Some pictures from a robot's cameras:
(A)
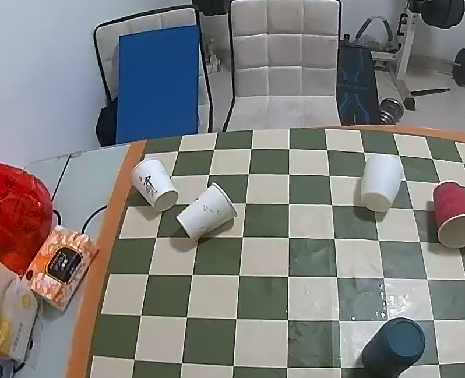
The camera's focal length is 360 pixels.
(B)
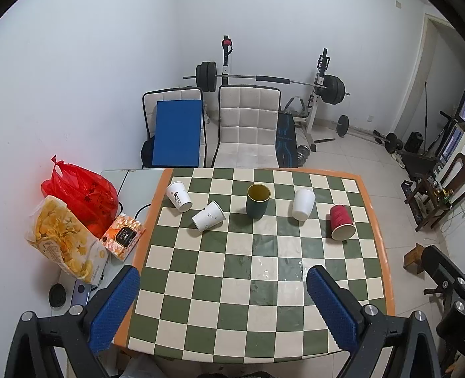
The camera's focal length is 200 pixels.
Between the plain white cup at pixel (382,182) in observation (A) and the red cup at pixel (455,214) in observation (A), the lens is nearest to the red cup.
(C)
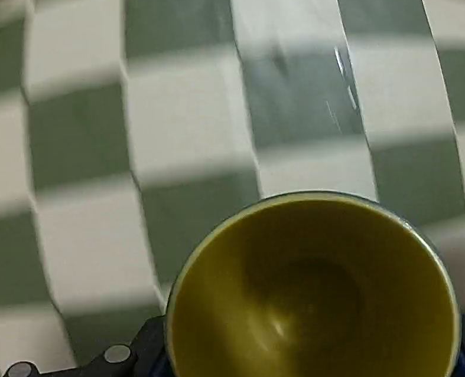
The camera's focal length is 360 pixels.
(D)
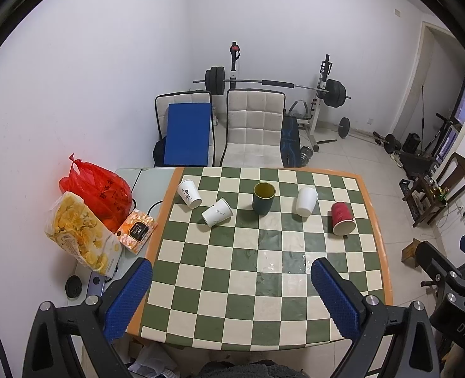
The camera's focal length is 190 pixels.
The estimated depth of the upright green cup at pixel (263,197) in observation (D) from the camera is 0.672 metres.
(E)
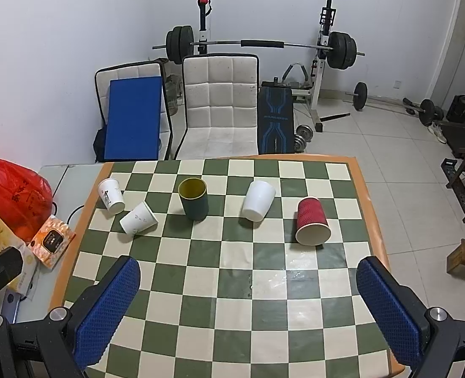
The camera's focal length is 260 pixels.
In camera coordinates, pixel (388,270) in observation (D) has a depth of 0.511 metres.
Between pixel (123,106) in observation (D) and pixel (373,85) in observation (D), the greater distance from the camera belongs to pixel (373,85) in observation (D).
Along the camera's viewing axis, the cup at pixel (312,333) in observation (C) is 0.113 metres out.
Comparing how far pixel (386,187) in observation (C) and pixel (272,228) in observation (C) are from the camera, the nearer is pixel (272,228) in observation (C).
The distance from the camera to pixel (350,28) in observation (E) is 1.903 metres.
